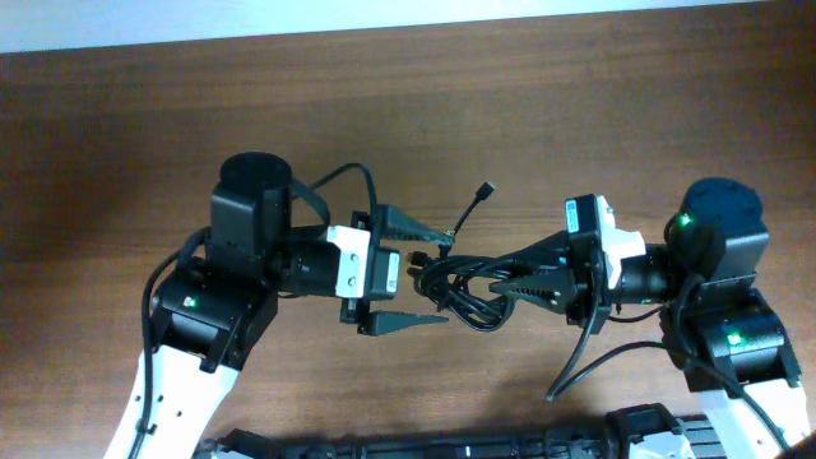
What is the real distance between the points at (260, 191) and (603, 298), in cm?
30.1
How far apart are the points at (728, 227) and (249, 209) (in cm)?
36.8
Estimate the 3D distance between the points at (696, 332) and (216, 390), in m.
0.387
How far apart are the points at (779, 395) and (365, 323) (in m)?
0.338
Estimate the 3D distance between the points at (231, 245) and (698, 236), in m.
0.376
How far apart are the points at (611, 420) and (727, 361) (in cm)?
28.8
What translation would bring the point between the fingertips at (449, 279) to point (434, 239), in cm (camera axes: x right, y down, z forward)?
-1.4, -3.9, 0.9
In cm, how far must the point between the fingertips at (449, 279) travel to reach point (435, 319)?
4.3
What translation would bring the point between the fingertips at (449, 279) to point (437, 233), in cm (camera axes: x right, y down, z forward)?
-1.1, -4.4, -0.7
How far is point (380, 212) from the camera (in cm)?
52.2
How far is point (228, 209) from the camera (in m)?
0.449
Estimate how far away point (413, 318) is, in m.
0.522
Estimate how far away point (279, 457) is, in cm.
71.1
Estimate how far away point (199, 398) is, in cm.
43.1
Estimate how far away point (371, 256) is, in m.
0.514
